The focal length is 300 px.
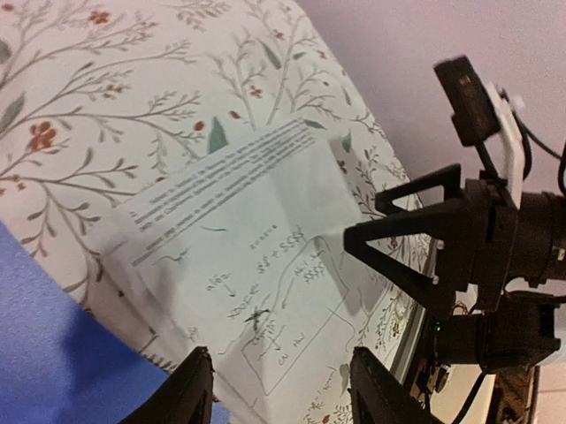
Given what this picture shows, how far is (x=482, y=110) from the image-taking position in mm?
139

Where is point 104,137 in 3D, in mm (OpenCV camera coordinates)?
(-93, -37, 138)

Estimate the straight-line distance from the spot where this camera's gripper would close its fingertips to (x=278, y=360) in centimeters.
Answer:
9.5

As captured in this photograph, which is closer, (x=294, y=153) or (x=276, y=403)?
(x=276, y=403)

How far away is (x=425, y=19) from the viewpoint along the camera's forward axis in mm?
282

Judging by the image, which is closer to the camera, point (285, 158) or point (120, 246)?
point (120, 246)

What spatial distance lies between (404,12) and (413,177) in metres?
0.23

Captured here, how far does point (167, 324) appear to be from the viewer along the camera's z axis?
139 mm

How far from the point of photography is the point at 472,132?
146 millimetres

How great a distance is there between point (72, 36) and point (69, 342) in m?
0.17

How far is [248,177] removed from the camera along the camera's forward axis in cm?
19.6

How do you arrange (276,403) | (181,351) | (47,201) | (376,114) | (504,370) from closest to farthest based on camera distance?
(47,201) → (181,351) → (276,403) → (504,370) → (376,114)

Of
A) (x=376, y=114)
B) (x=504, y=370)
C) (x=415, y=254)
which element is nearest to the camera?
(x=504, y=370)

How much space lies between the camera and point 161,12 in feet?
0.57

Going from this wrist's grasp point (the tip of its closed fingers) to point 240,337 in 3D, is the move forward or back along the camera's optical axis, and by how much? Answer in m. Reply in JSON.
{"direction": "forward", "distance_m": 0.071}

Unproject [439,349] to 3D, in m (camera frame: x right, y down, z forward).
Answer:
(0.184, 0.165, 0.290)

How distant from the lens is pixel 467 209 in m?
0.13

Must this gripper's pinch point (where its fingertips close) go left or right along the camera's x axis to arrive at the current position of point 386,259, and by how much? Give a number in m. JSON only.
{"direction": "right", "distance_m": 0.063}

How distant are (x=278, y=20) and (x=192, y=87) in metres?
0.14

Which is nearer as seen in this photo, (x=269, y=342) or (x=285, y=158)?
(x=269, y=342)

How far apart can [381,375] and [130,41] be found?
214 mm

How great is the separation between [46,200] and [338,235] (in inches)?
8.04

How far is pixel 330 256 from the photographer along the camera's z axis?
0.23 metres

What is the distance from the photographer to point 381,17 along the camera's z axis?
0.992ft

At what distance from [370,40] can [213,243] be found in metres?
0.32

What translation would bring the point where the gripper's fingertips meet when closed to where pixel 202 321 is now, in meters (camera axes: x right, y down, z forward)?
(-0.043, 0.009, 0.059)

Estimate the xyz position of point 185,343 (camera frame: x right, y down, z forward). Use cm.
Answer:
(-5.0, 7.1, 14.2)
